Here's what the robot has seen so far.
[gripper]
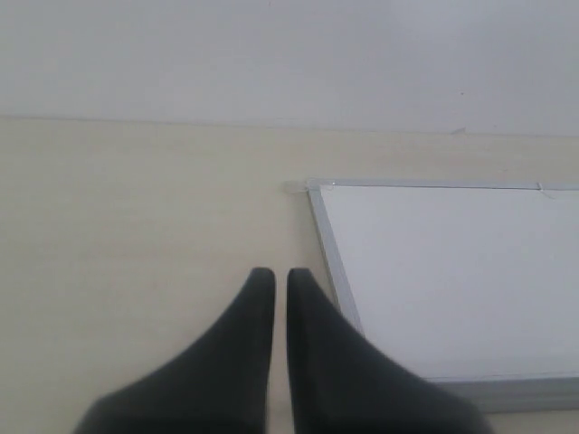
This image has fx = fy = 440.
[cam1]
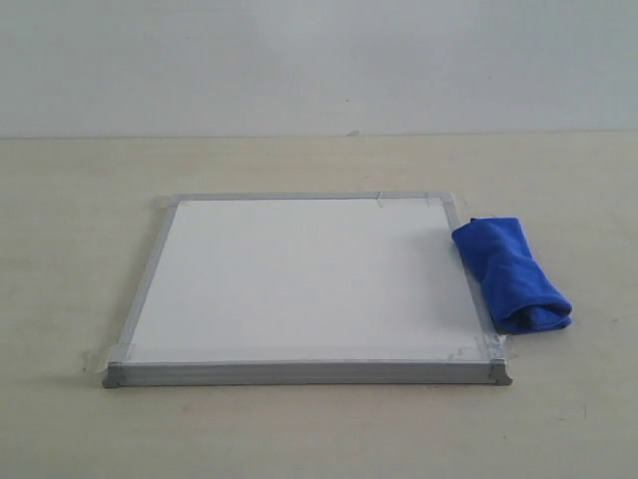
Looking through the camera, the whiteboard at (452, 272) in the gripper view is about 42.5 cm away.
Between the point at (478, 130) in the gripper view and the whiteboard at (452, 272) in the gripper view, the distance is 38.1 cm.
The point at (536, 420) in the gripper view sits 30.4 cm from the camera.
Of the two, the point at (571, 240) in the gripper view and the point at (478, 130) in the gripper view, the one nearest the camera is the point at (571, 240) in the gripper view.
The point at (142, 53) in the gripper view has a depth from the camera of 61.0 cm.
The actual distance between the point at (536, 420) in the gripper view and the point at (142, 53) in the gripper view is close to 58.9 cm.
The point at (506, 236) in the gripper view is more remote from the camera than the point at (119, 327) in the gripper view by 13.3 cm.
